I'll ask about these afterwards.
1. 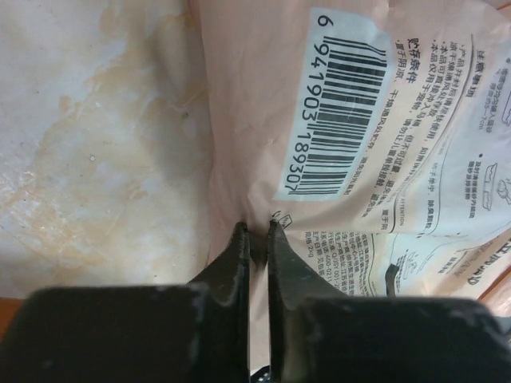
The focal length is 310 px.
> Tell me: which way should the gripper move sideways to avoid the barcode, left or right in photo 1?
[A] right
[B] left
B
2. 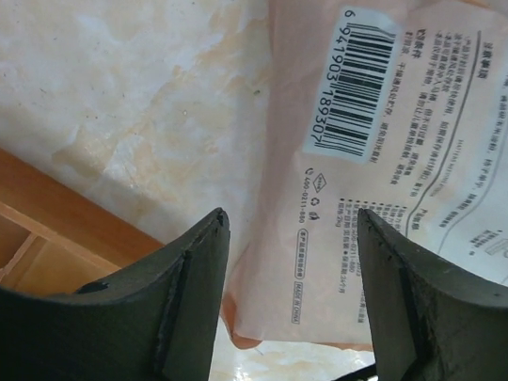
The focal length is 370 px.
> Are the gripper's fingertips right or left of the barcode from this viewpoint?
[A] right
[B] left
B
